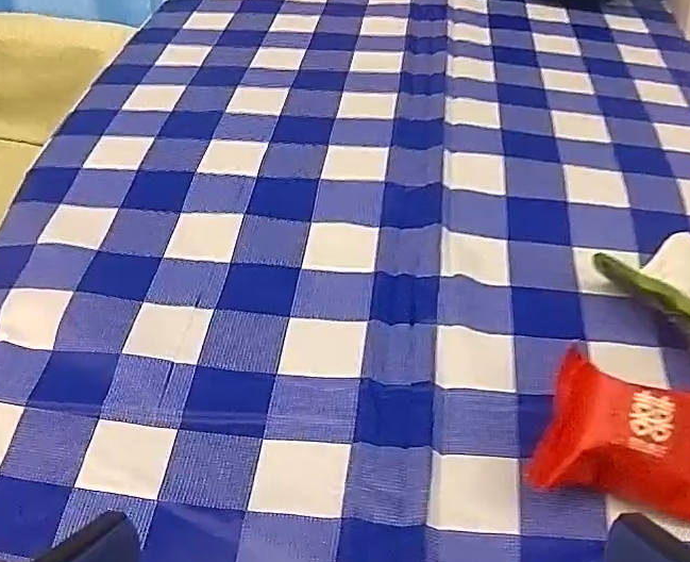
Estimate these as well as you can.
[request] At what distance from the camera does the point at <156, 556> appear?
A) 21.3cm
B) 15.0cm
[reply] A
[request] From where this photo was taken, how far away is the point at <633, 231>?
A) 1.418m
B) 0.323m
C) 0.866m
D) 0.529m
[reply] B
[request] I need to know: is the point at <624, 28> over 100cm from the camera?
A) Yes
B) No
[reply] B
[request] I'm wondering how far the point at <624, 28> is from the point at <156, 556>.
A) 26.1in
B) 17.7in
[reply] B
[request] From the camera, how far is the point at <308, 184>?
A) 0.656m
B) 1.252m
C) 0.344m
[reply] C
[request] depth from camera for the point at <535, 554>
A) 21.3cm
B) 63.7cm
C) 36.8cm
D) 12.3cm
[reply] A
